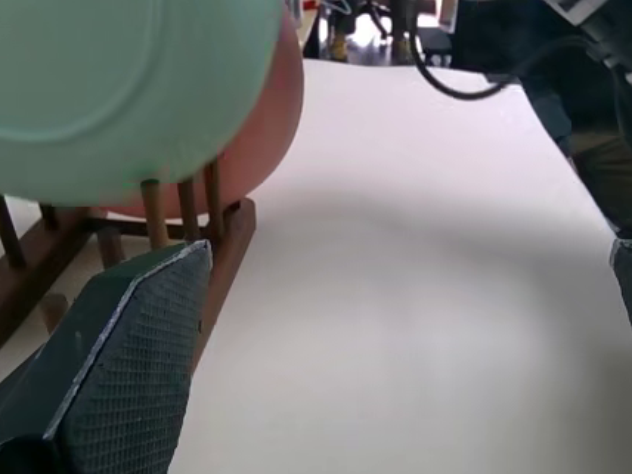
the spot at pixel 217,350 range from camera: 11 inches
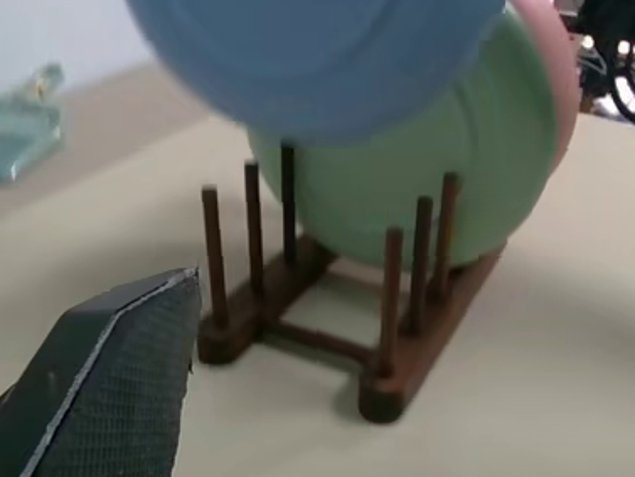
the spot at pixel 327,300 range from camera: 16 inches
